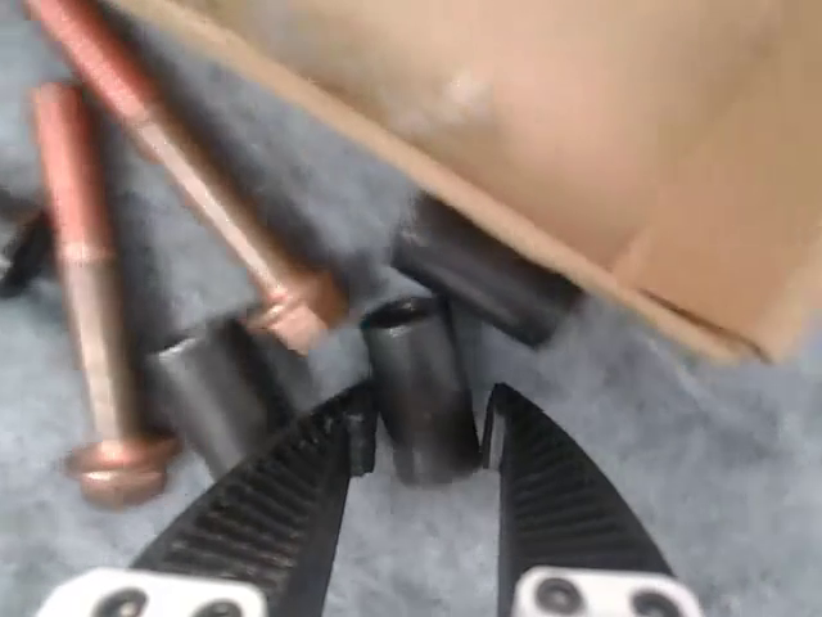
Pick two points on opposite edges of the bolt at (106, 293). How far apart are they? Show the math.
Actual size ≈ 6.4 cm
Edge pixels: (93, 148), (125, 505)
Size in pixels = √((125 − 93)² + (505 − 148)²) = 358 px
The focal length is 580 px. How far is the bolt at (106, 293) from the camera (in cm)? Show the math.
Depth = focal length × actual size ÷ size in pixels = 580 × 6.4 ÷ 358 = 10.4 cm
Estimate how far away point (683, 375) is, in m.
0.132
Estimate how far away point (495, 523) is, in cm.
13.5
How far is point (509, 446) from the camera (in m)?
0.105
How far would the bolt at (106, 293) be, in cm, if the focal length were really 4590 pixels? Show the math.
Depth = focal length × actual size ÷ size in pixels = 4590 × 6.4 ÷ 358 = 82.1 cm
